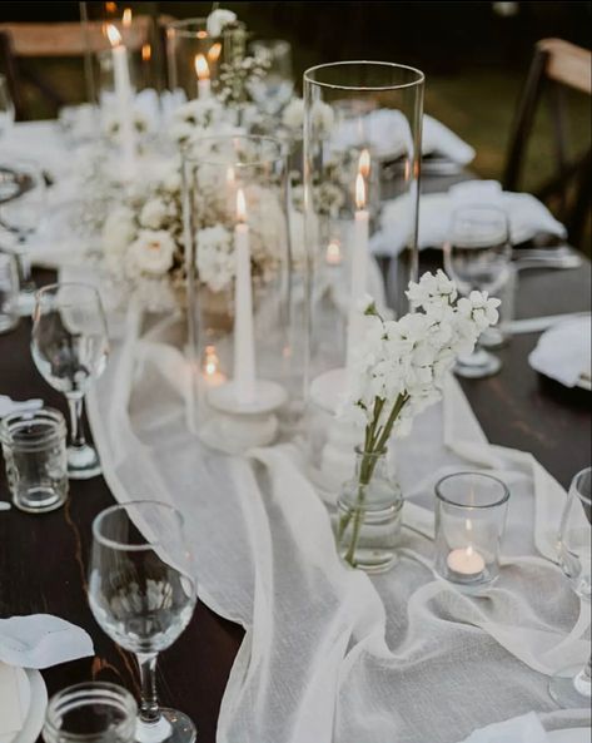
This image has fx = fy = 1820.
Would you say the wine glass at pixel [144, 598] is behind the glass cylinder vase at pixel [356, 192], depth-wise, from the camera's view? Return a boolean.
false
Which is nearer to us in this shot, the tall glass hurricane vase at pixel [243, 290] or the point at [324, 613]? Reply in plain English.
Comparing the tall glass hurricane vase at pixel [243, 290] with the point at [324, 613], the nearer to the camera is the point at [324, 613].
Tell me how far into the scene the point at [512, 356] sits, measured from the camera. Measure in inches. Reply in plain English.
The point at [512, 356] lies at roughly 77.3 in from the camera.
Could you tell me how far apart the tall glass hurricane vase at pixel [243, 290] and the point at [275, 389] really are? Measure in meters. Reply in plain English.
The Euclidean distance from the tall glass hurricane vase at pixel [243, 290] to the point at [275, 389] measures 0.119 m.
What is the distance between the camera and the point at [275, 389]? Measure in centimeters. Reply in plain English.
In this image, the depth of the point at [275, 389] is roughly 181.9 cm.
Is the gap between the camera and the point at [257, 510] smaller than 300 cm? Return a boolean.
true
